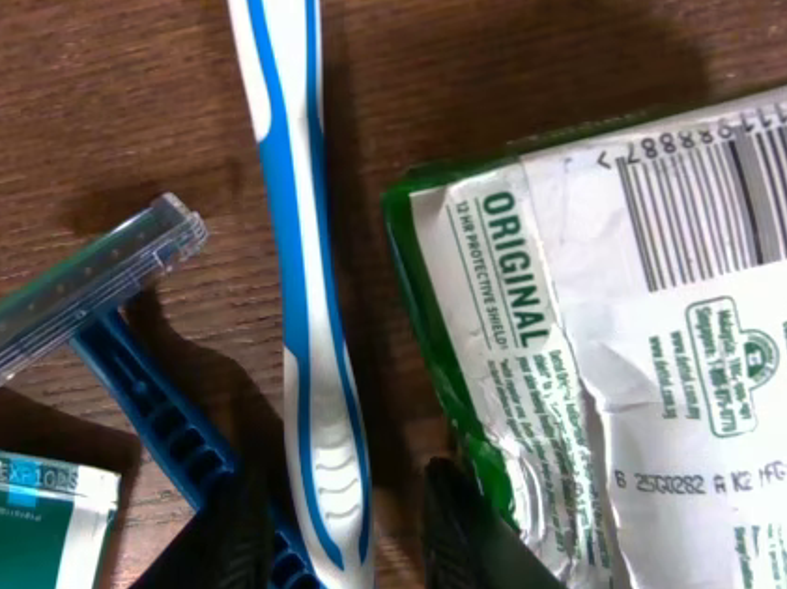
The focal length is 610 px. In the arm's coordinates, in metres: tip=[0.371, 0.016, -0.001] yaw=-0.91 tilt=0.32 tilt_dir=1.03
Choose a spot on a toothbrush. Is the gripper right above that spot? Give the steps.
Toothbrush: at (339, 492)
Going straight down, the gripper lands at: (346, 490)
Gap right in the picture ~ -0.001 m
Gap up in the picture ~ 0.001 m
Picture right, in the arm's axes = (cos(yaw), sin(yaw)) = (cos(-0.91), sin(-0.91)) = (0.614, -0.790)
Picture up, in the arm's axes = (-sin(yaw), cos(yaw)) = (0.790, 0.614)
Move = gap right * picture right + gap up * picture up = -0.001 * (0.614, -0.790) + 0.001 * (0.790, 0.614) = (0.000, 0.001) m
New position = tip + move = (0.371, 0.016) + (0.000, 0.001) = (0.371, 0.017) m
Length of the move = sqrt(0.000**2 + 0.001**2) = 0.001 m
Lined up (within 0.02 m)? 0.001 < 0.02, so yes
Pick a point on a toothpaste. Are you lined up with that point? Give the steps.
Toothpaste: at (19, 509)
Going straight down, the gripper lands at: (346, 490)
Gap right in the picture ~ -0.058 m
Gap up in the picture ~ -0.009 m
Picture right, in the arm's axes = (cos(yaw), sin(yaw)) = (cos(-0.91), sin(-0.91)) = (0.614, -0.790)
Picture up, in the arm's axes = (-sin(yaw), cos(yaw)) = (0.790, 0.614)
Move = gap right * picture right + gap up * picture up = -0.058 * (0.614, -0.790) + (-0.009) * (0.790, 0.614) = (-0.043, 0.040) m
New position = tip + move = (0.371, 0.016) + (-0.043, 0.040) = (0.328, 0.056) m
Length of the move = sqrt((-0.043)**2 + 0.040**2) = 0.059 m
Lined up (within 0.02 m)? 0.059 >= 0.02, so no
